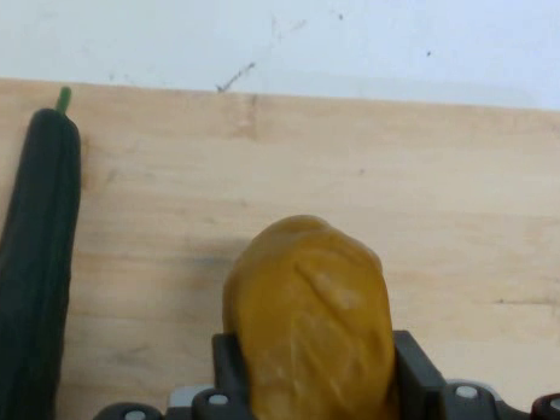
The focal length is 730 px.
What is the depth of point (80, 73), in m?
0.31
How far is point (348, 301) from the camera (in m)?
0.18
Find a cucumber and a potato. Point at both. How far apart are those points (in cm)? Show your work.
Cucumber: at (13, 375), depth ≈ 22.4 cm
Potato: at (316, 343), depth ≈ 17.6 cm
Gap across the image ≈ 8.6 cm
Depth gap = 22.4 - 17.6 = 4.8 cm
Distance = √(gap across the image² + depth gap²) = √(8.6² + 4.8²) = 9.8 cm
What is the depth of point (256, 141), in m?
0.28
